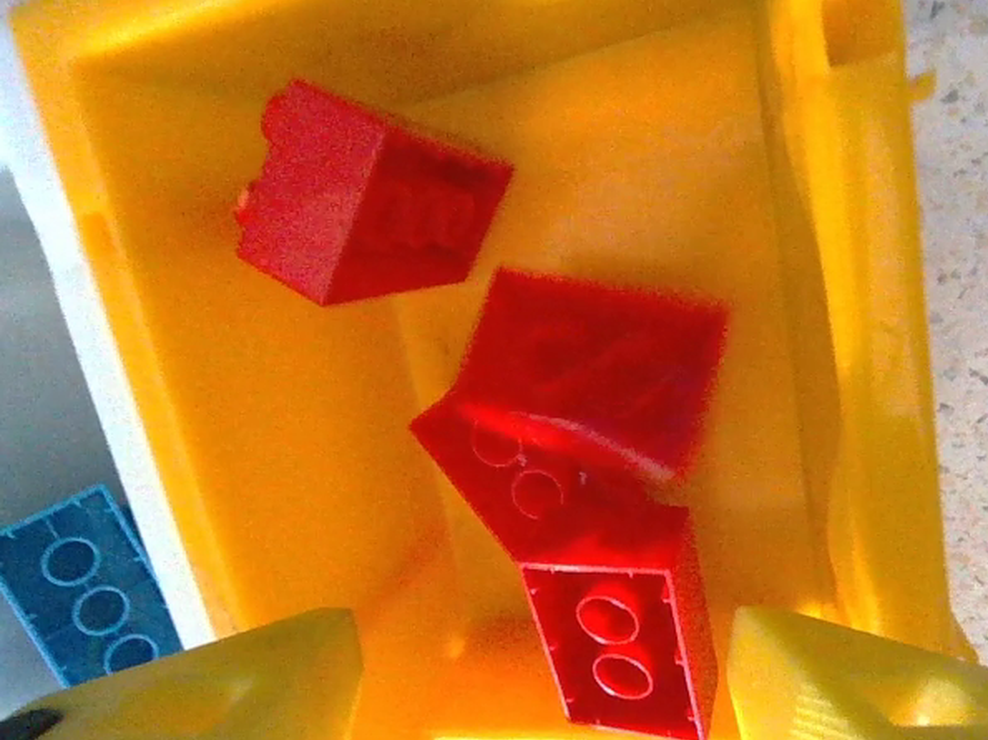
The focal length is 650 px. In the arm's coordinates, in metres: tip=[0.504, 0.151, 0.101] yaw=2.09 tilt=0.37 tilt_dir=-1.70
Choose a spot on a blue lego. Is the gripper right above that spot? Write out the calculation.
Blue lego: at (78, 583)
Where the gripper would land: (591, 544)
Offset right in the picture: about -0.147 m
Offset up in the picture: about -0.035 m
Picture right, in the arm's axes = (cos(yaw), sin(yaw)) = (cos(2.09), sin(2.09)) = (-0.496, 0.868)
Picture up, in the arm's axes = (-sin(yaw), cos(yaw)) = (-0.868, -0.496)
Move = offset right * picture right + offset up * picture up = -0.147 * (-0.496, 0.868) + (-0.035) * (-0.868, -0.496) = (0.103, -0.110) m
New position = tip + move = (0.504, 0.151) + (0.103, -0.110) = (0.607, 0.041) m
Distance to move = sqrt(0.103^2 + (-0.110)^2) = 0.151 m
Lined up (within 0.02 m)? 0.151 >= 0.02, so no
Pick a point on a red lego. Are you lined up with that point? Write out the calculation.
Red lego: at (362, 208)
Where the gripper would land: (591, 544)
Offset right in the picture: about -0.036 m
Offset up in the picture: about 0.061 m
Picture right, in the arm's axes = (cos(yaw), sin(yaw)) = (cos(2.09), sin(2.09)) = (-0.496, 0.868)
Picture up, in the arm's axes = (-sin(yaw), cos(yaw)) = (-0.868, -0.496)
Move = offset right * picture right + offset up * picture up = -0.036 * (-0.496, 0.868) + 0.061 * (-0.868, -0.496) = (-0.035, -0.062) m
New position = tip + move = (0.504, 0.151) + (-0.035, -0.062) = (0.469, 0.089) m
Distance to move = sqrt((-0.035)^2 + (-0.062)^2) = 0.071 m
Lined up (within 0.02 m)? 0.071 >= 0.02, so no
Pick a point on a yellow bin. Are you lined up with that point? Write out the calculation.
Yellow bin: at (706, 143)
Where the gripper would land: (591, 544)
Offset right in the picture: about 0.015 m
Offset up in the picture: about 0.077 m
Picture right, in the arm's axes = (cos(yaw), sin(yaw)) = (cos(2.09), sin(2.09)) = (-0.496, 0.868)
Picture up, in the arm's axes = (-sin(yaw), cos(yaw)) = (-0.868, -0.496)
Move = offset right * picture right + offset up * picture up = 0.015 * (-0.496, 0.868) + 0.077 * (-0.868, -0.496) = (-0.074, -0.025) m
New position = tip + move = (0.504, 0.151) + (-0.074, -0.025) = (0.430, 0.126) m
Distance to move = sqrt((-0.074)^2 + (-0.025)^2) = 0.078 m
Lined up (within 0.02 m)? 0.078 >= 0.02, so no
